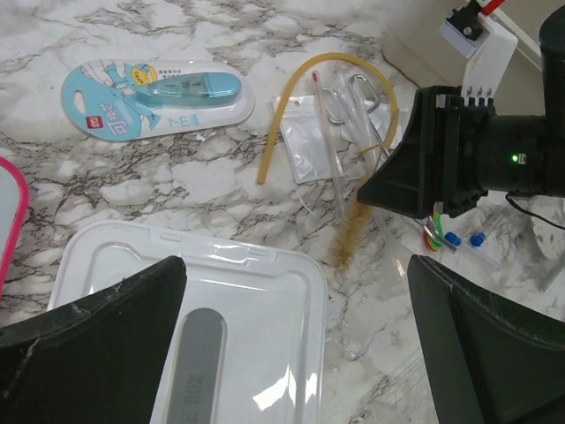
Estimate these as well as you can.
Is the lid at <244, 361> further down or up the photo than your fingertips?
down
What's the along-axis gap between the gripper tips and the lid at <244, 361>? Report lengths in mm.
27 mm
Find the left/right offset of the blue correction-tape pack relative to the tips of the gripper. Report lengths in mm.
158 mm to the left
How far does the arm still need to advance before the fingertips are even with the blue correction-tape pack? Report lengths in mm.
219 mm
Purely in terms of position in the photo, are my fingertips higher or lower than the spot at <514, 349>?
higher
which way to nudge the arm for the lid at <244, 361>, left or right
left
